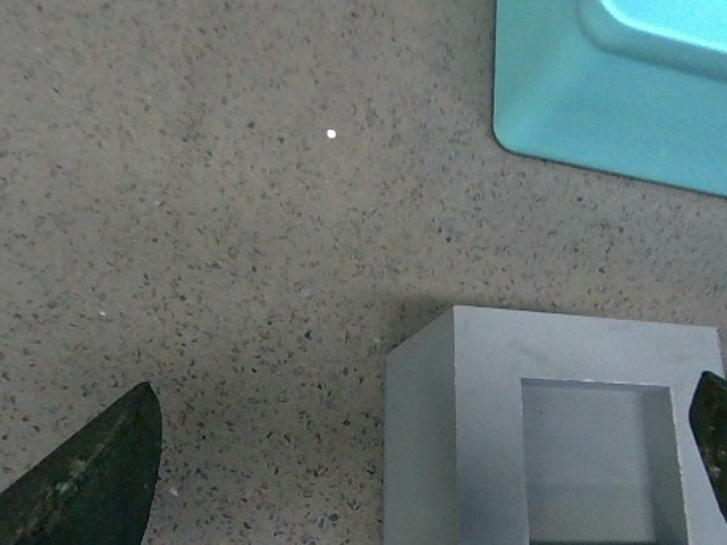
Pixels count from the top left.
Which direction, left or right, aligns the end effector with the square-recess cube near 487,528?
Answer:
right
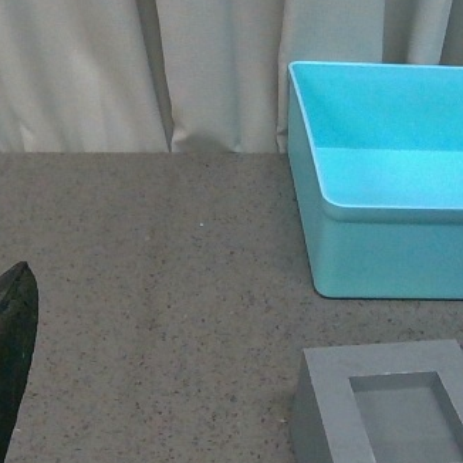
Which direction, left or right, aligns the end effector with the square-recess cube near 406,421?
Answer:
right
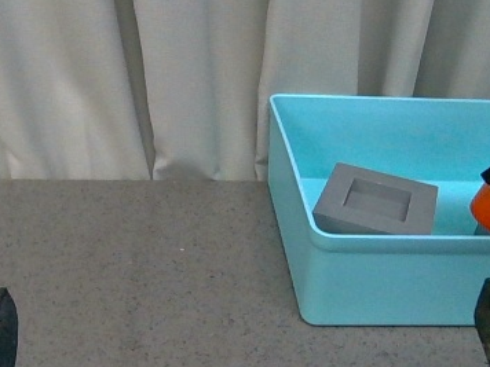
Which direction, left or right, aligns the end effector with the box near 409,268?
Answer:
right
